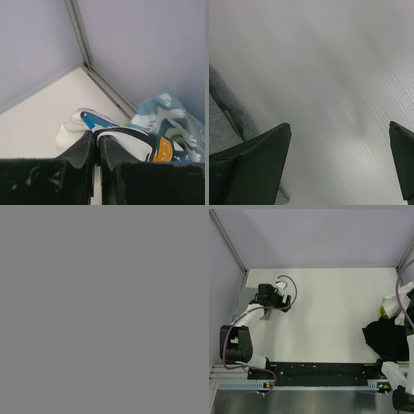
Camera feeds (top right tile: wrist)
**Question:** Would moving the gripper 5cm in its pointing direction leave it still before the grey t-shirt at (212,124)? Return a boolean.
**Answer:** false

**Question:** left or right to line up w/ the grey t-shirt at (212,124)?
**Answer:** left

